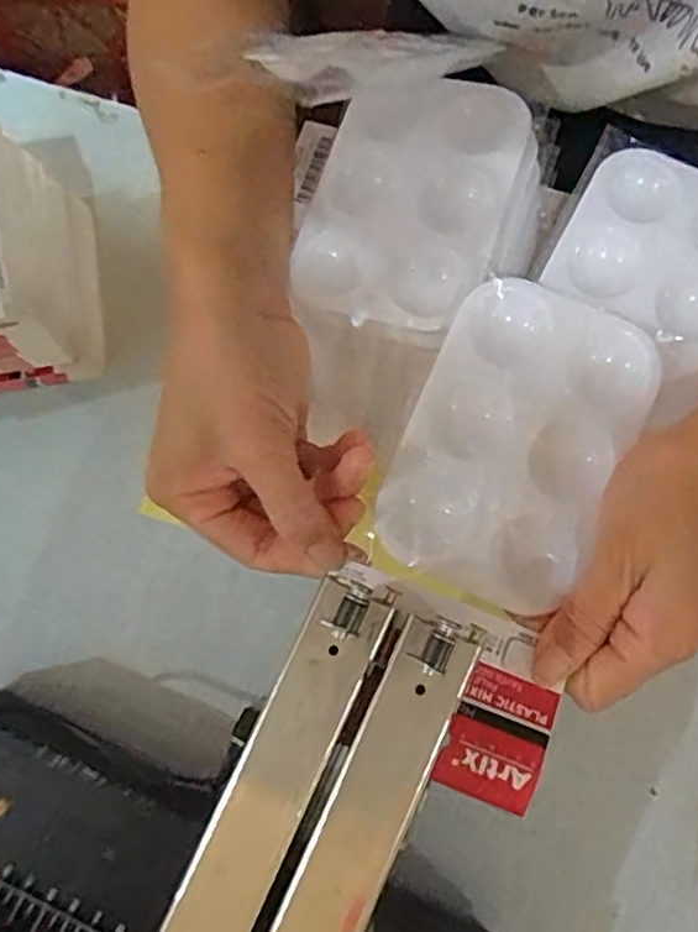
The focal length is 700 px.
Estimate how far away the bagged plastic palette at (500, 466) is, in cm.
27.4
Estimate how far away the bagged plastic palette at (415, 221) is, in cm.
30.5
